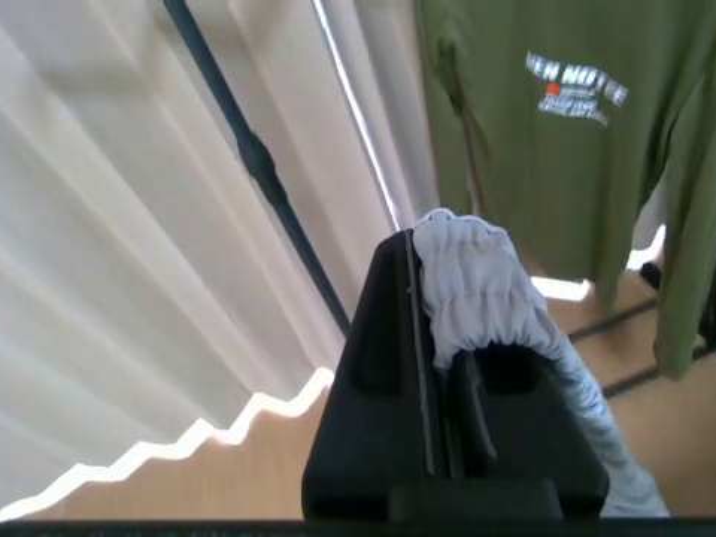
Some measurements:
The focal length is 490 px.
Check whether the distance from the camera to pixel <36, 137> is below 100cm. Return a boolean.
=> true
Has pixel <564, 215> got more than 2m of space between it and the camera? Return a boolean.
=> false
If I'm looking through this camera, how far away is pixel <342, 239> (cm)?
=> 104.0cm
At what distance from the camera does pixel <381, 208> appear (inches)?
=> 36.8in
